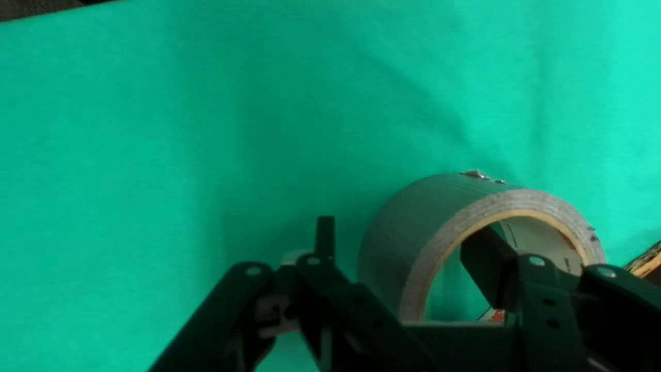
Which of the two, the surface at (261, 275) or the surface at (553, 41), is further from the camera? -> The surface at (553, 41), it's more distant.
Give me the range from the camera to the surface at (25, 39). Round it. -> Close to 14 cm.
Report the point-to-point distance between the surface at (505, 97) and the surface at (261, 275). Round it. -> My estimate is 15 cm.
Please report the distance between the lens and the surface at (505, 97). Round it. -> The camera is 19 cm from the surface at (505, 97).
What's the distance to the surface at (308, 81) from the camera position? Round it. -> It's 17 cm away.
is the surface at (298, 289) closer than 17 cm to the camera -> Yep.
